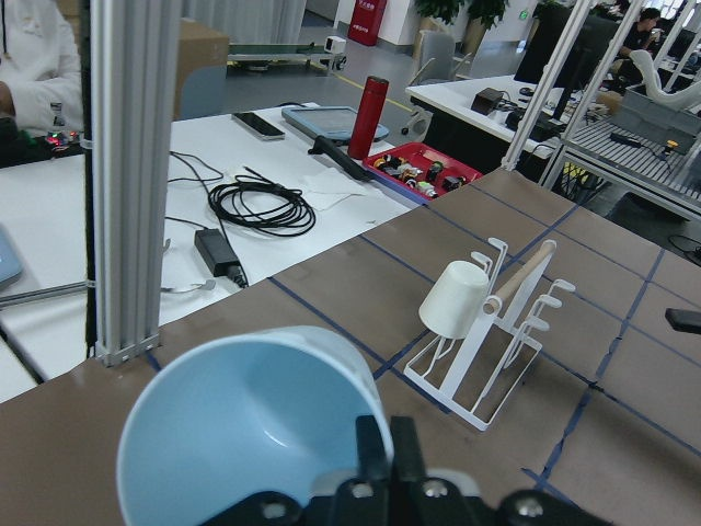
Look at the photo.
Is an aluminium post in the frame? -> Yes.
